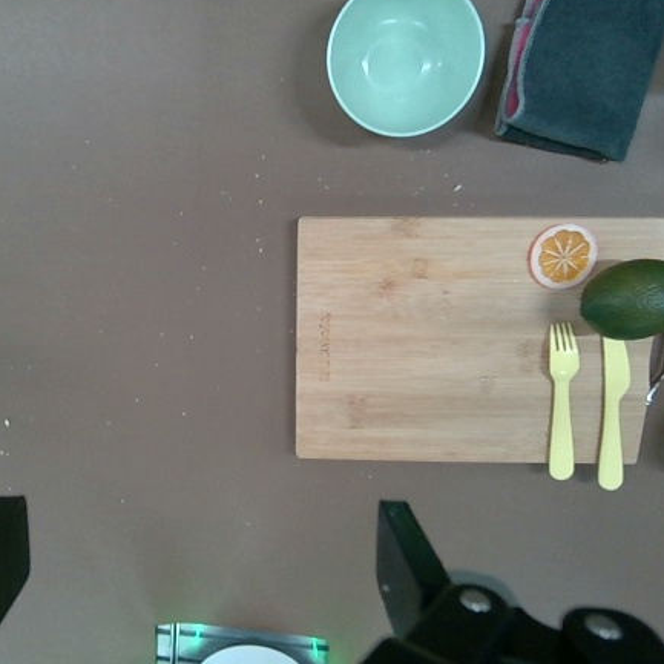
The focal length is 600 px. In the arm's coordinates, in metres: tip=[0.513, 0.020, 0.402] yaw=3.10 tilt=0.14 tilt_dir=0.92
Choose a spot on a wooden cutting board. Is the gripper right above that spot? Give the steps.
Wooden cutting board: pixel (425, 315)
Going straight down, the gripper lands at: (266, 263)
Offset right in the picture ~ 0.146 m
Offset up in the picture ~ -0.046 m
Picture right, in the arm's axes = (cos(yaw), sin(yaw)) = (cos(3.10), sin(3.10)) = (-0.999, 0.042)
Picture up, in the arm's axes = (-sin(yaw), cos(yaw)) = (-0.042, -0.999)
Move = offset right * picture right + offset up * picture up = 0.146 * (-0.999, 0.042) + (-0.046) * (-0.042, -0.999) = (-0.144, 0.052) m
New position = tip + move = (0.513, 0.020) + (-0.144, 0.052) = (0.369, 0.072) m
Distance to move = sqrt((-0.144)**2 + 0.052**2) = 0.153 m
Lined up (within 0.02 m)? 0.153 >= 0.02, so no
